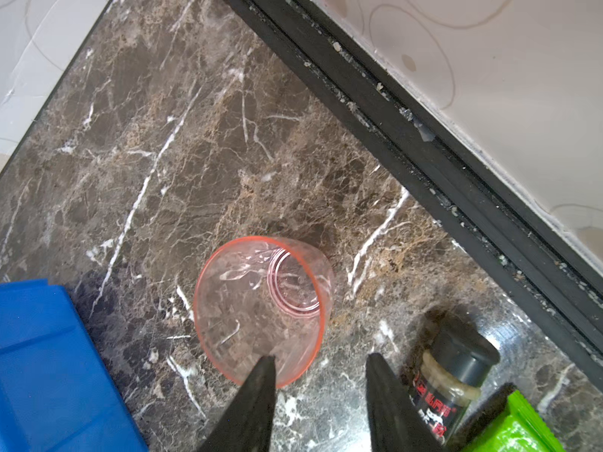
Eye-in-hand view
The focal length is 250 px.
How far is the spice jar near [452, 376] from where the picture was taken (centimetres)? -> Approximately 16.3 cm.
Looking at this photo, what's the depth of the spot at pixel [96, 169] (centimetres)? -> 31.5 cm or so.
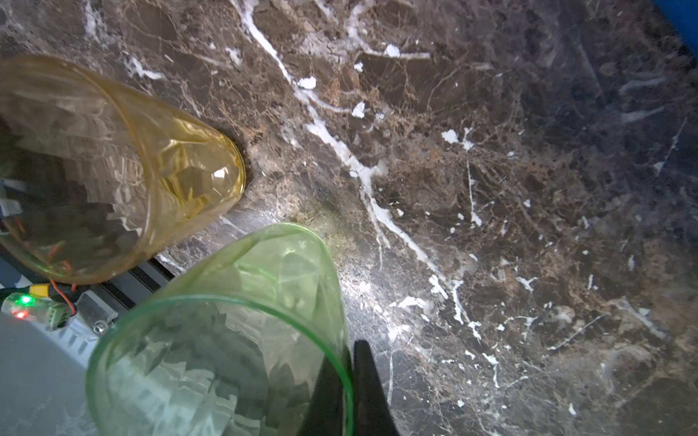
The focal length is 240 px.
How far is the spot at pixel [504, 190] from where the picture was taken (centimetres)? -> Approximately 16.6 cm.
Looking at this photo, what's the depth of the spot at pixel [440, 411] (centimetres)? -> 20.0 cm or so.
